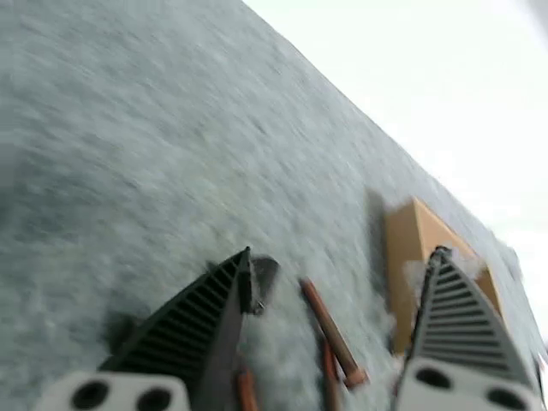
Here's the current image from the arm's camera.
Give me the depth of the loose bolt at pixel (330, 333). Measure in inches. Its depth is about 10.1 inches.
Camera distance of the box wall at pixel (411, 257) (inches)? Close to 13.8 inches.
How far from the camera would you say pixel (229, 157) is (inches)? Around 11.0 inches.
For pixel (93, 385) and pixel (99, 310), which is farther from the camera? Farther: pixel (99, 310)
